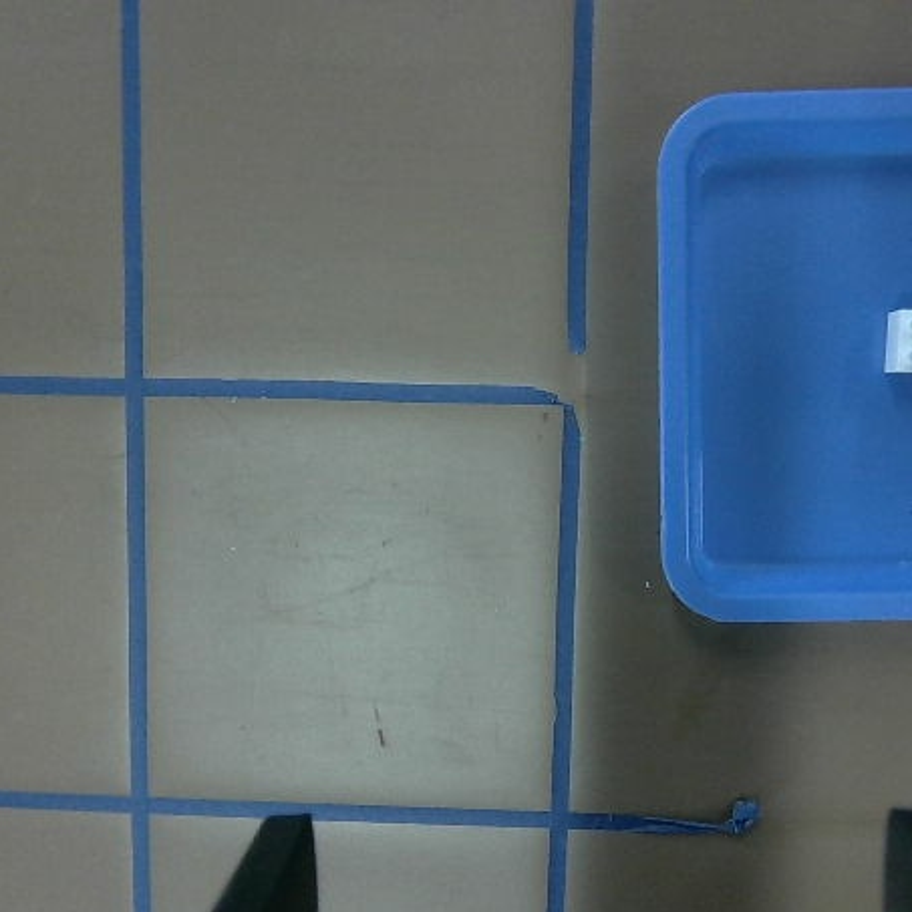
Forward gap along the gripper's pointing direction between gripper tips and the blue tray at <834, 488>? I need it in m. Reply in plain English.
Counting only the direction the gripper points, the blue tray at <834, 488> is ahead of the jaw tips by 0.347 metres.
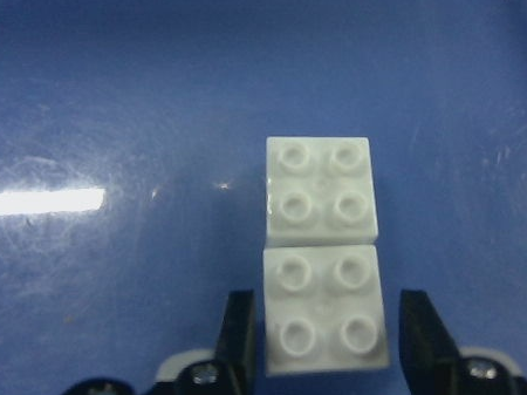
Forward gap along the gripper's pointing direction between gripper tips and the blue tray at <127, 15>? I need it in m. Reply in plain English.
Counting only the direction the gripper points, the blue tray at <127, 15> is ahead of the jaw tips by 0.061 metres.
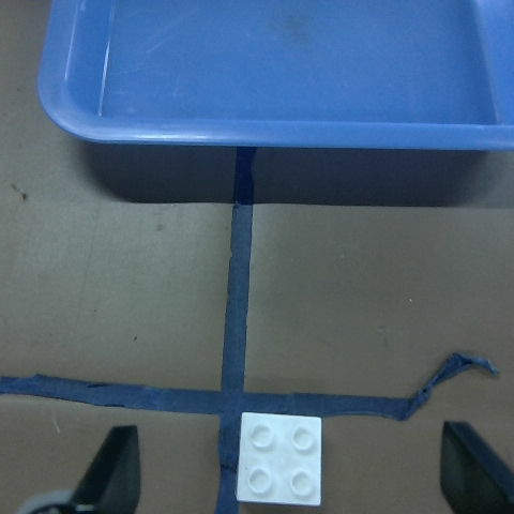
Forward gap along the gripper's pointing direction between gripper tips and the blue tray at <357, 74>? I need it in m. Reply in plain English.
Counting only the direction the gripper points, the blue tray at <357, 74> is ahead of the jaw tips by 0.139 metres.
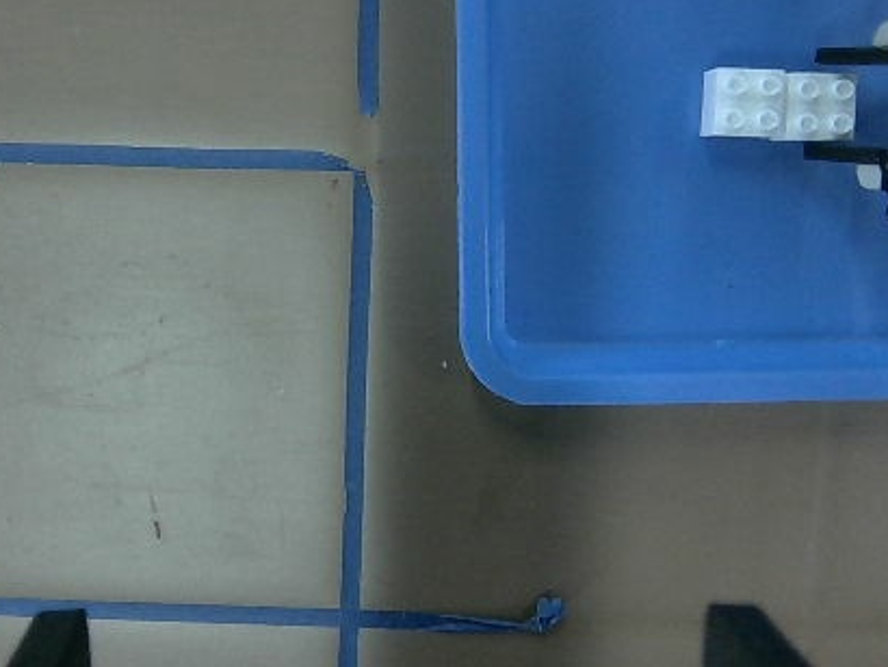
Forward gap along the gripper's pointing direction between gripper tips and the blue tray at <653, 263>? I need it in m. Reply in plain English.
Counting only the direction the gripper points, the blue tray at <653, 263> is ahead of the jaw tips by 0.346 metres.
